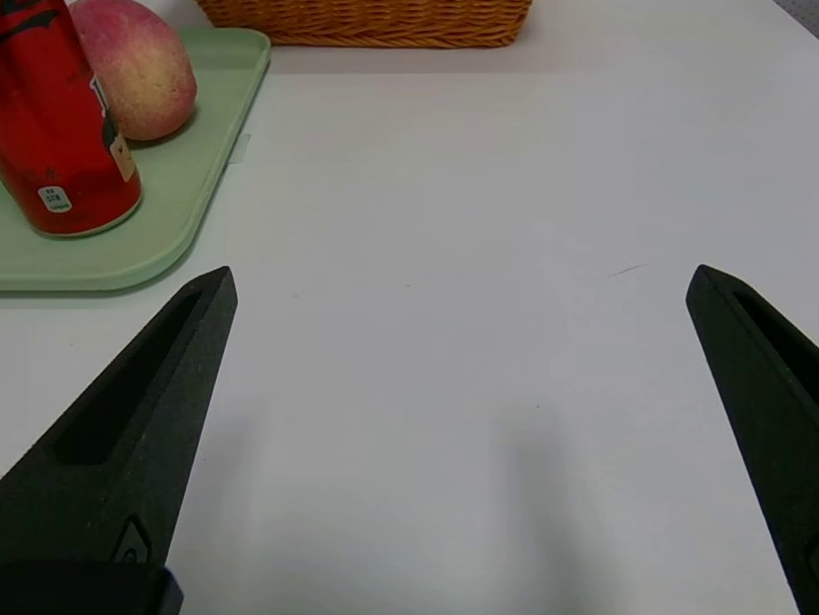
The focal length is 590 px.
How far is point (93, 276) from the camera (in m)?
0.246
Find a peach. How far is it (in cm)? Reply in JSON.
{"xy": [135, 51], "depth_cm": 29.9}
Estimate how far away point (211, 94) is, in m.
0.382
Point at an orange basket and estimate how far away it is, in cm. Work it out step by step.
Location: (309, 13)
Endpoints: (206, 14), (527, 14)
Size in the image = 527 - 206 = 321 px
True size ≈ 22.9 cm
Distance from the camera = focal length * true size / size in the image = 590 * 22.9 / 321 = 42.1 cm
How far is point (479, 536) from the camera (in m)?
0.174
